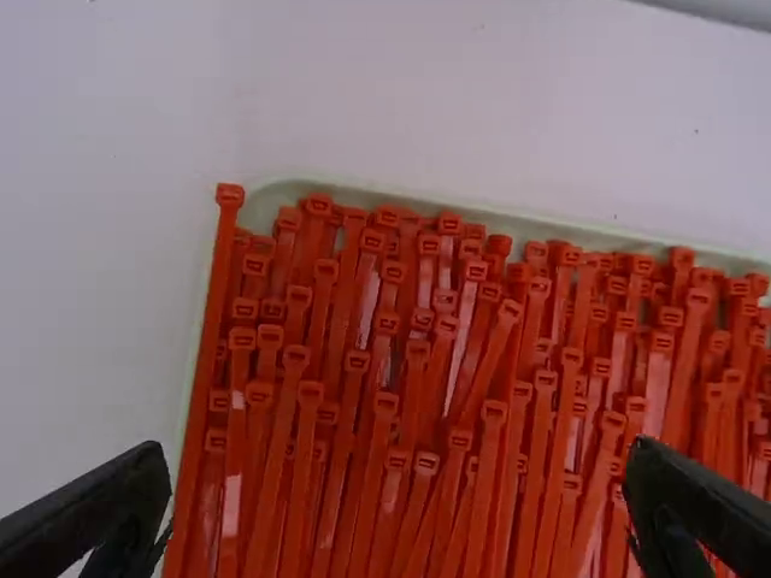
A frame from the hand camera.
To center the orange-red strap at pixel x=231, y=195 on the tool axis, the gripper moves 0.06 m left and 0.03 m up.
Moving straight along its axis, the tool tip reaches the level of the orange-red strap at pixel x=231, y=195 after 0.10 m.
